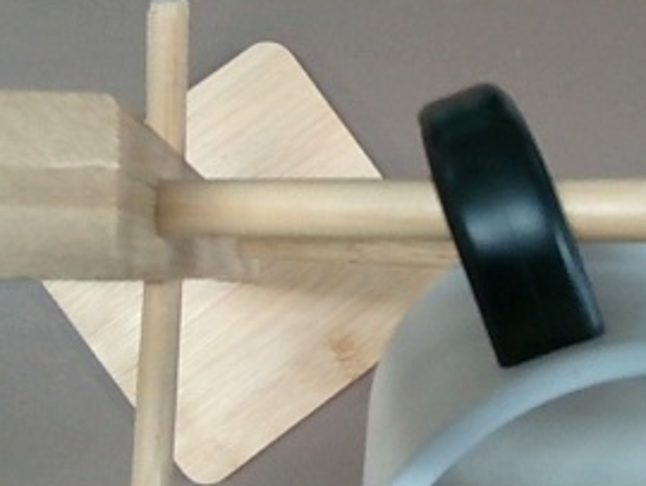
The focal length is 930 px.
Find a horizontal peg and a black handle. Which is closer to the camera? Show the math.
Horizontal peg: at (340, 209), depth ≈ 15.4 cm
Black handle: at (508, 223), depth ≈ 12.6 cm
Compare the depths: 12.6 < 15.4
Closer: black handle
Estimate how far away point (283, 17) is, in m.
0.47
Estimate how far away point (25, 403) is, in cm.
44.1
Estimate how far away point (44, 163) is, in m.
0.12
